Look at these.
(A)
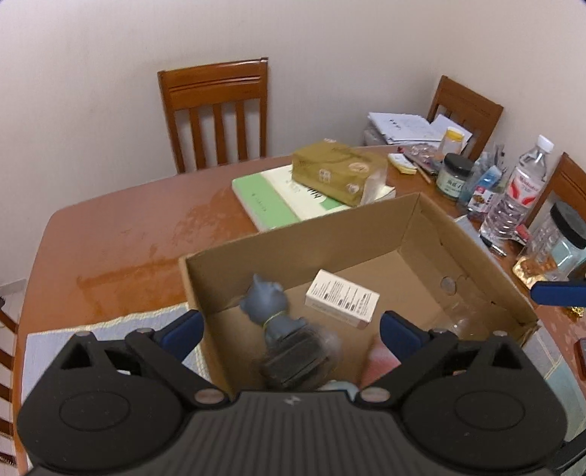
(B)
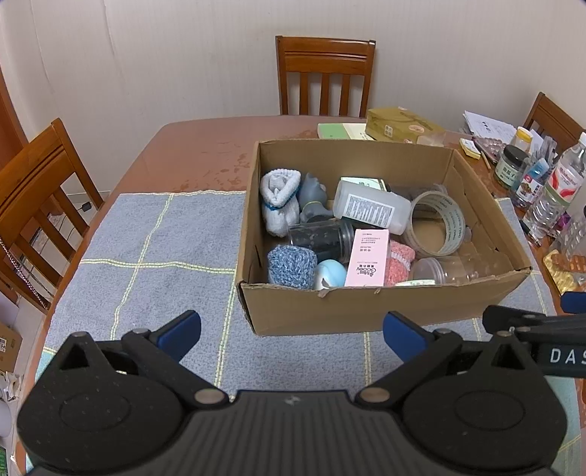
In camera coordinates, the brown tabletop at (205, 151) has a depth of 537 mm.
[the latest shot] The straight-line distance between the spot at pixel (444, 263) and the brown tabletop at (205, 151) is 477 mm.
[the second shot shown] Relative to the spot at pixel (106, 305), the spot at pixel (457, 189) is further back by 53 mm.
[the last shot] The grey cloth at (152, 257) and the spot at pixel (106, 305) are 95 mm apart.
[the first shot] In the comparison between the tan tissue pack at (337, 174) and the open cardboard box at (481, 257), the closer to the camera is the open cardboard box.
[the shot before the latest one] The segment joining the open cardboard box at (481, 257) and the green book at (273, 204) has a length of 298 mm.
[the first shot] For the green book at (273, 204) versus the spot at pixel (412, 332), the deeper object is the green book at (273, 204).
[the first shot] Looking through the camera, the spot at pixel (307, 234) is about 286 mm away.
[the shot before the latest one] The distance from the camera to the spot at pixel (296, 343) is 246 mm.
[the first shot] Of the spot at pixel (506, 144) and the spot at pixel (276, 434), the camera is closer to the spot at pixel (276, 434).
